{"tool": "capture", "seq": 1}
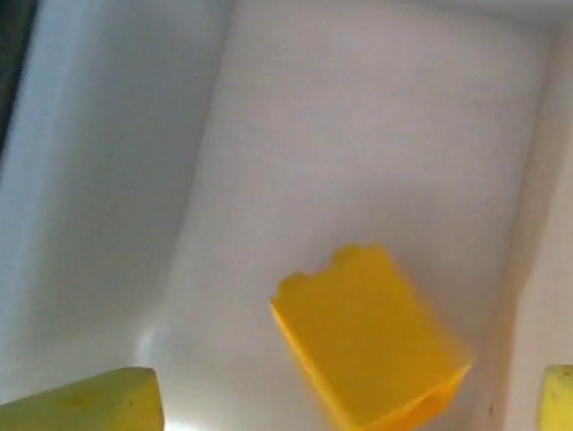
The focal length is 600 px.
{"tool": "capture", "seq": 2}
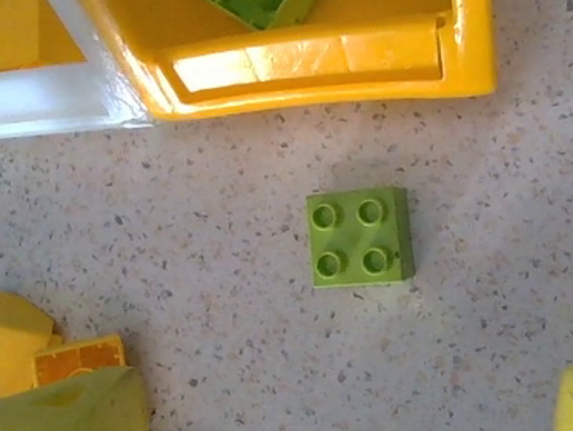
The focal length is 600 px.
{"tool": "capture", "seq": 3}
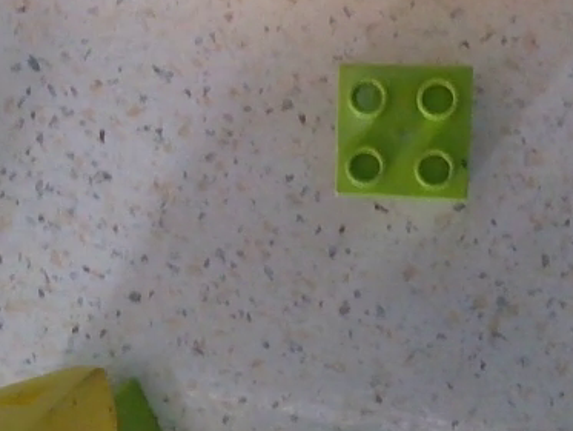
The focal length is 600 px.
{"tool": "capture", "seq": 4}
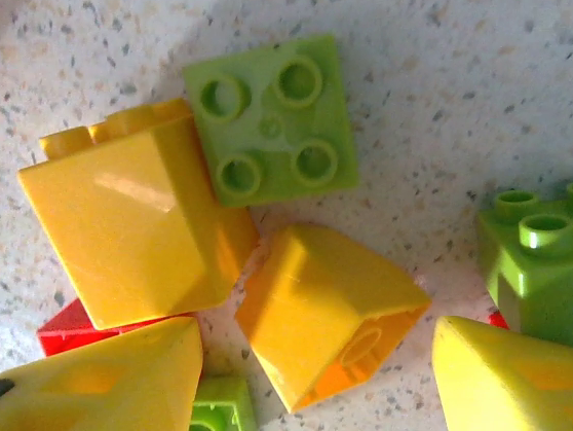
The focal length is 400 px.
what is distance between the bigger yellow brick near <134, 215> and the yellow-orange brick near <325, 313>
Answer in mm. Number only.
44

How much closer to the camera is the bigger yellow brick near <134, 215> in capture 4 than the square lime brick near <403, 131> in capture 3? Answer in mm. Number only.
61

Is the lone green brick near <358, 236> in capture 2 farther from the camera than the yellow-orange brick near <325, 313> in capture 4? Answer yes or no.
yes

